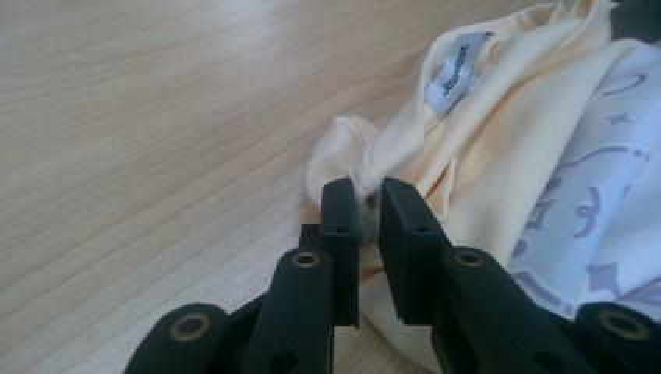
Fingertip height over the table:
3.4 centimetres.
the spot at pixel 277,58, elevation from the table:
0.0 centimetres.
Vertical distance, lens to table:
13.6 centimetres.
